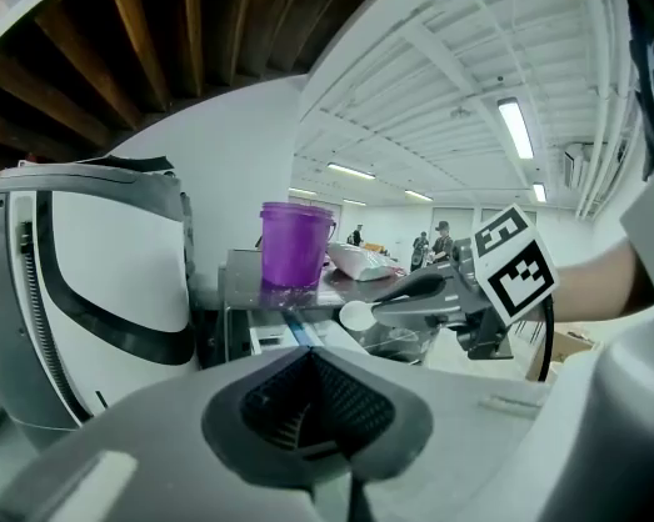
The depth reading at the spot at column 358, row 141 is 2.9 m.
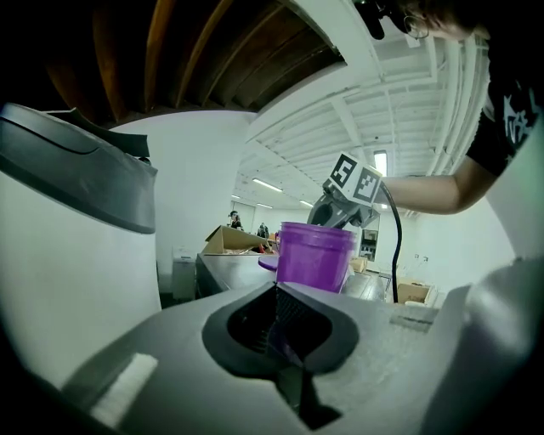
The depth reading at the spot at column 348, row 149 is 2.0 m.
